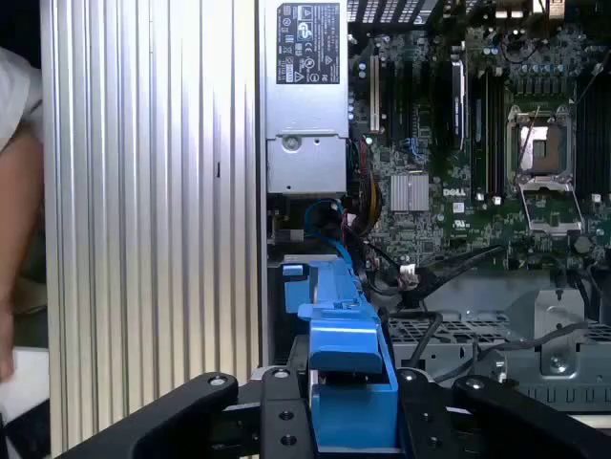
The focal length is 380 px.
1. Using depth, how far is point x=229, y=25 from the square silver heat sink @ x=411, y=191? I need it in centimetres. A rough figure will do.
30 cm
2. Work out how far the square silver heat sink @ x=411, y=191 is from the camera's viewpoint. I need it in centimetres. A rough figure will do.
43 cm
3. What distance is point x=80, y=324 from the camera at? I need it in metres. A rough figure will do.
0.48 m
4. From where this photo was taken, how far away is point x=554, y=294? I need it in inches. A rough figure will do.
14 in
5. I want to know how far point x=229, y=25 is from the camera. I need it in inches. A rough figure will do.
18 in
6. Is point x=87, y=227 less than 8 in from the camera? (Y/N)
N
